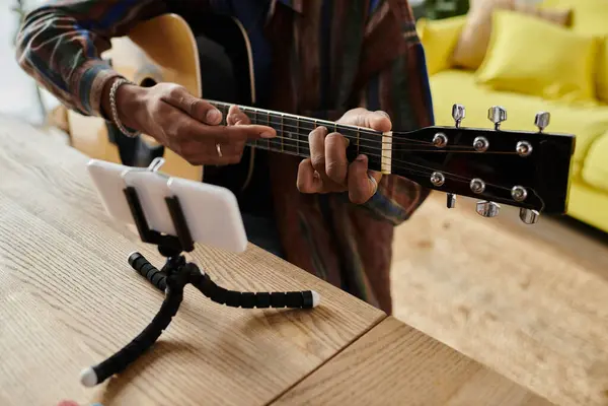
Please tell me the depth of the throw pillow seen at x=539, y=59 as seen from the camera. Give it in m. Tell me briefly.
Estimated at 3.26 m.
For this image, determine the depth of the point at x=258, y=91. Give it in m. Tell me briefly.
It's 1.71 m away.
For this image, determine the depth of the acoustic guitar. Give it in m. Tell me briefly.
Estimated at 1.27 m.
which one closer to camera, the point at x=554, y=343 or the point at x=181, y=212? Tell me briefly.
The point at x=181, y=212 is closest.
